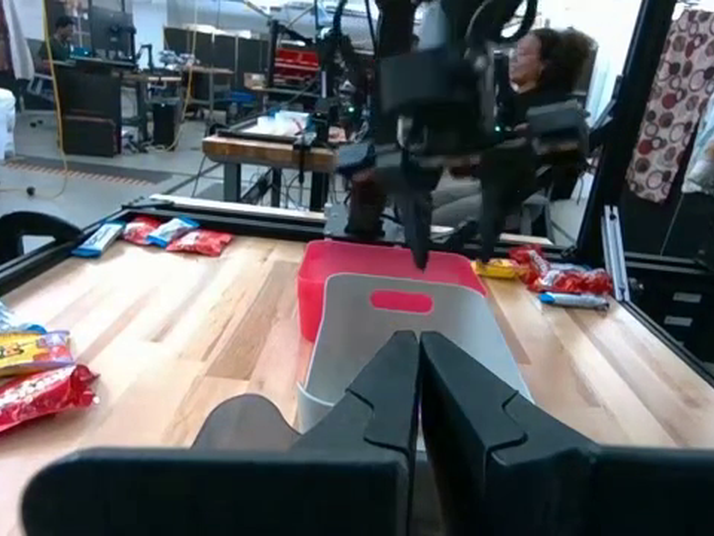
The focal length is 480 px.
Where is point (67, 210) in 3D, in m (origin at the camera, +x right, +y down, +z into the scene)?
(-2.002, -0.397, 3.410)

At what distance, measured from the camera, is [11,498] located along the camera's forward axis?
0.922ft

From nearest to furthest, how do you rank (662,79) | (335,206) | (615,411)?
(615,411) → (335,206) → (662,79)

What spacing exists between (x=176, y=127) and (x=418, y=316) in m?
5.614

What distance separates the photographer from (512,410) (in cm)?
6.7

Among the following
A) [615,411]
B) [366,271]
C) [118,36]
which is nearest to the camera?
[615,411]

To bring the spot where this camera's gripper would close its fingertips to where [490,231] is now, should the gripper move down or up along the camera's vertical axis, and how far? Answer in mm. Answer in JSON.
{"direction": "up", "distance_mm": 45}

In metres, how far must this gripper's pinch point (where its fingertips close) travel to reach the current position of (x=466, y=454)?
0.041

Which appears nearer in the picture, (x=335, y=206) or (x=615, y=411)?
(x=615, y=411)

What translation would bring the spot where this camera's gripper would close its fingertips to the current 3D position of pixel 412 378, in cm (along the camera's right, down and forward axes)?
(-0.6, -0.2, -3.0)

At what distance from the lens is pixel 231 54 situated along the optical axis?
195.36 inches

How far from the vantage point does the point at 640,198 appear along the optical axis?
3.242 metres

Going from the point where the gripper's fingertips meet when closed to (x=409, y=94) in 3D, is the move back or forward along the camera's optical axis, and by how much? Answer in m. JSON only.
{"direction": "forward", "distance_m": 0.196}

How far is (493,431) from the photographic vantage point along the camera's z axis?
0.205 feet

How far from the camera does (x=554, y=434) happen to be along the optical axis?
61 millimetres

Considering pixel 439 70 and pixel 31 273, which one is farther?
pixel 31 273

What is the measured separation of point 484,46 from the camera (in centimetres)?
32.3

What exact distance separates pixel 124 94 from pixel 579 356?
574.6cm

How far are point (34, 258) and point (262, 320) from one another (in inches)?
11.07

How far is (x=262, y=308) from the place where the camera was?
0.535 metres

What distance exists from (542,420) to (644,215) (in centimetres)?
368.8

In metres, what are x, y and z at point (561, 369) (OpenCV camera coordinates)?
(0.204, 0.102, 0.470)

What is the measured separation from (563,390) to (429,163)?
0.251m

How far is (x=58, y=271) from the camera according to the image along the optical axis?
1.875 feet

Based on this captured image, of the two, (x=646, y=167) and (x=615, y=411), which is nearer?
(x=615, y=411)

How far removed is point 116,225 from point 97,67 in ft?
16.698

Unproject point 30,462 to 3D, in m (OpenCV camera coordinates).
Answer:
(-0.204, 0.121, 0.306)
